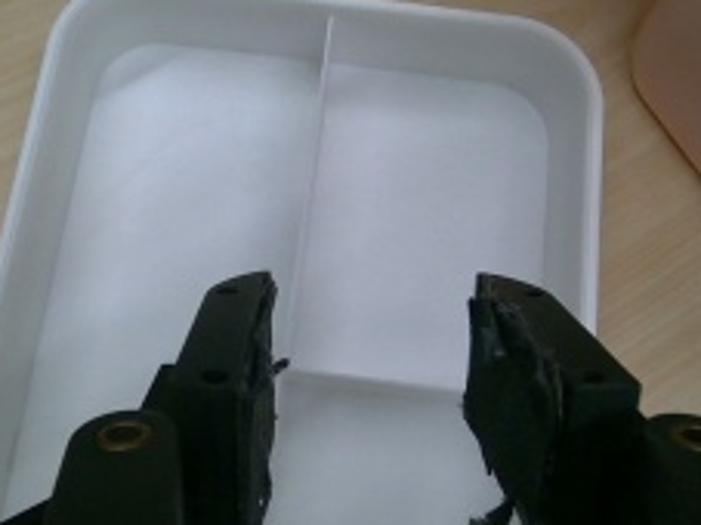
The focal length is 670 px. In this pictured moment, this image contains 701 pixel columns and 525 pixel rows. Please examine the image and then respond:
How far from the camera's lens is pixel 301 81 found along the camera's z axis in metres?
0.221

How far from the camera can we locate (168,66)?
220mm

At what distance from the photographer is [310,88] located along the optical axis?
0.221 metres

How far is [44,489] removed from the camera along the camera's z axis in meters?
0.182

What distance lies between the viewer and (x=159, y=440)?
70 millimetres

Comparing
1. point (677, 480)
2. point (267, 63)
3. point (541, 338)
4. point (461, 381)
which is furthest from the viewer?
point (267, 63)

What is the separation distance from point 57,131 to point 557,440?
0.170 metres

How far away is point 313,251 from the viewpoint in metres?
0.206

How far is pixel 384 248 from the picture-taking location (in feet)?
0.680

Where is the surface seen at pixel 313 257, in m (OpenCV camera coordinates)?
(-0.012, -0.001, 0.205)

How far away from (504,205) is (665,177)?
54 mm

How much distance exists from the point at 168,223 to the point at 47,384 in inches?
2.34

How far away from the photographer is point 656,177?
22.0 cm

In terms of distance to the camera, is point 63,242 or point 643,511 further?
point 63,242

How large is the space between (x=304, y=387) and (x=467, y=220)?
2.85 inches

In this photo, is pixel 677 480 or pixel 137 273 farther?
pixel 137 273

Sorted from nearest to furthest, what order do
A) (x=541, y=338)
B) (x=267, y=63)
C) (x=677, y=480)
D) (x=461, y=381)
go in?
(x=677, y=480), (x=541, y=338), (x=461, y=381), (x=267, y=63)

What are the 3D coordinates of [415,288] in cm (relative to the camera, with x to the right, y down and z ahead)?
(1.9, 0.8, 20.5)

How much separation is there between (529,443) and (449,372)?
0.114 meters

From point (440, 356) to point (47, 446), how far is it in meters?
0.117

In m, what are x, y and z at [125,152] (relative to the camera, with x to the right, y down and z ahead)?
(-0.072, -0.035, 0.211)

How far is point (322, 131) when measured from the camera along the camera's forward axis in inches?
8.39

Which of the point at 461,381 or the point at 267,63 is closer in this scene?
the point at 461,381
